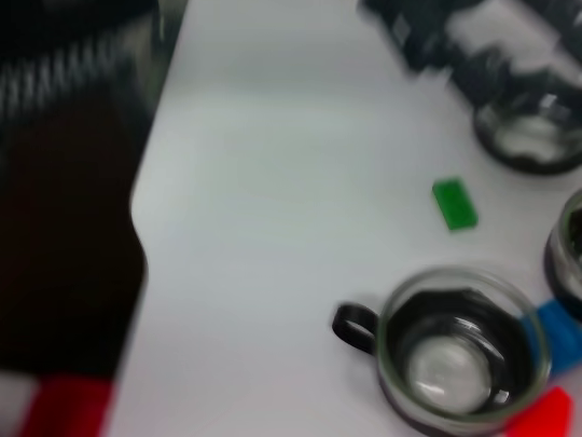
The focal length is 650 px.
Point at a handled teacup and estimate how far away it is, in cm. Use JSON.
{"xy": [454, 360], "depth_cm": 34.4}
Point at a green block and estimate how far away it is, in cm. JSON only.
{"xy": [454, 204], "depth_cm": 40.1}
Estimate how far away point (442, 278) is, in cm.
34.1
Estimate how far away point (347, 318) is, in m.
0.334
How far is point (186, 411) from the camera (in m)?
0.346
